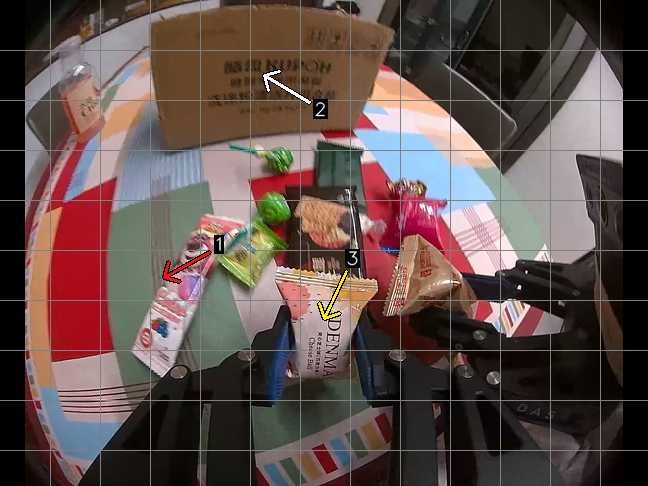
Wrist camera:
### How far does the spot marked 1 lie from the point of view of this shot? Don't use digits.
fourteen centimetres

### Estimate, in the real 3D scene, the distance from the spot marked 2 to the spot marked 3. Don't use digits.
twenty-one centimetres

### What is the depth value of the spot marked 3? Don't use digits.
ten centimetres

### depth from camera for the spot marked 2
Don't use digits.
sixteen centimetres

